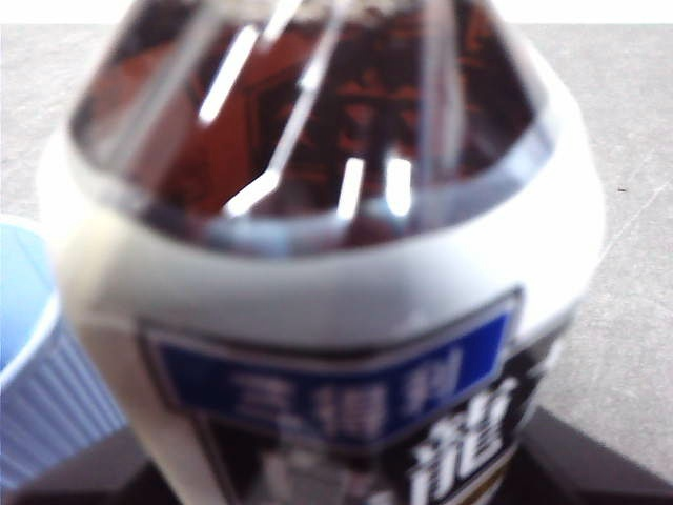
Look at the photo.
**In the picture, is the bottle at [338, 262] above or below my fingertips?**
Above.

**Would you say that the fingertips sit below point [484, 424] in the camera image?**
No.

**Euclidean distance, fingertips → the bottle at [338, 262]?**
About 29mm.

